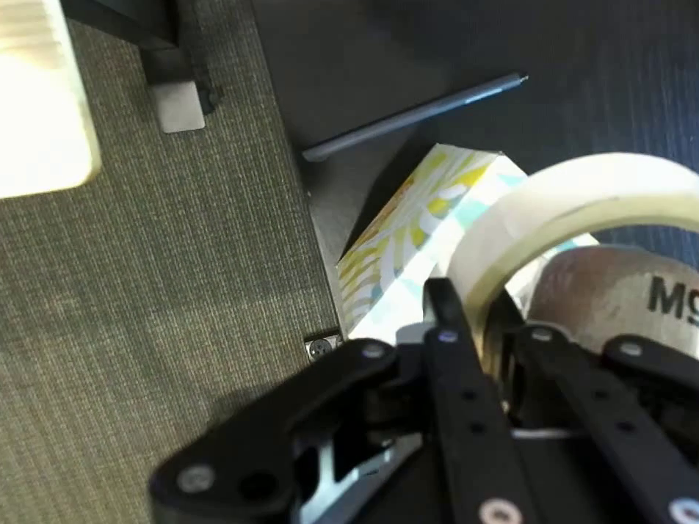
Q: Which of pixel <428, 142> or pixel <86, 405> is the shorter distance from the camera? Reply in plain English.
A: Between pixel <428, 142> and pixel <86, 405>, the one more in the foreground is pixel <428, 142>.
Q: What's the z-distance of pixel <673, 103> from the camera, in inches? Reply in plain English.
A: Pixel <673, 103> lies at roughly 14.7 inches from the camera.
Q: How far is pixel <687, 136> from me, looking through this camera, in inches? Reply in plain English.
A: Pixel <687, 136> is at a depth of 14.9 inches.
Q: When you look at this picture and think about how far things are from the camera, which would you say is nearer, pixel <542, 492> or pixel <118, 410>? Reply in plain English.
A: Of pixel <542, 492> and pixel <118, 410>, the camera is closer to pixel <542, 492>.
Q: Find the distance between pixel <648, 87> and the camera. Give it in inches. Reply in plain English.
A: The distance from the camera to pixel <648, 87> comes out to 14.5 inches.
